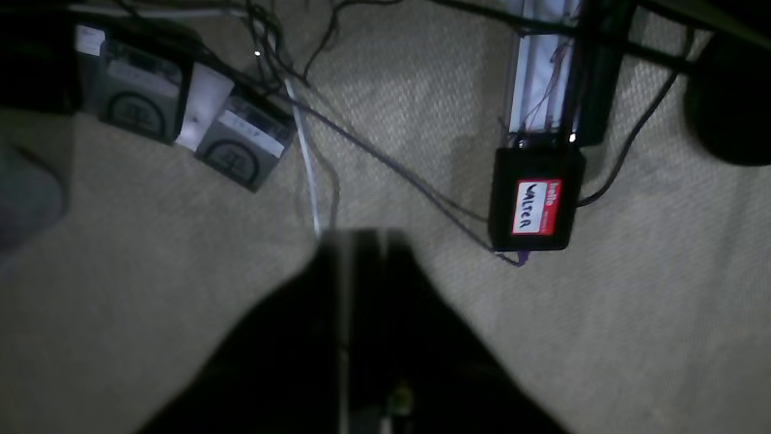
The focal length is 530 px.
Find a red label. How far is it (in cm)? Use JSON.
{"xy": [536, 207], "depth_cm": 64.4}
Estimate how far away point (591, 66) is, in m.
0.577
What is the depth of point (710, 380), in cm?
86.6
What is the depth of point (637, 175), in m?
0.693
